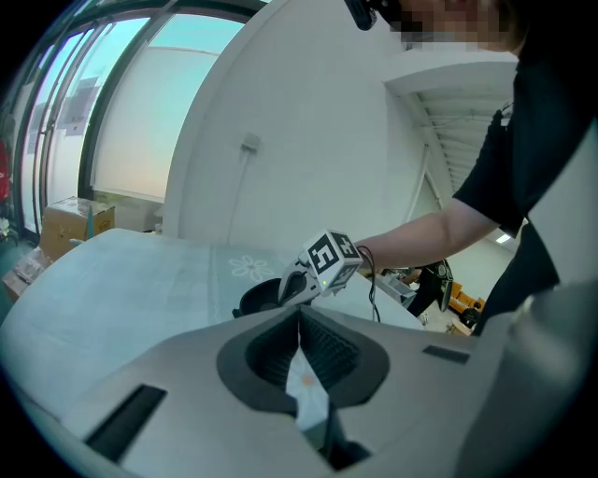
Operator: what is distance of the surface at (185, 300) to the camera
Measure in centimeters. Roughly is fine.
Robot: 24cm
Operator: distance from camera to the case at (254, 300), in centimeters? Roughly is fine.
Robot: 29cm
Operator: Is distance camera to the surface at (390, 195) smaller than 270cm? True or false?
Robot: true
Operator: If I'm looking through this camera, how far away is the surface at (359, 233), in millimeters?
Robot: 1221mm
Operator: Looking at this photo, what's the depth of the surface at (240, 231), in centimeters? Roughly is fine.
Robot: 80cm
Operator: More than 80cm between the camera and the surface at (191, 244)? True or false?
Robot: false
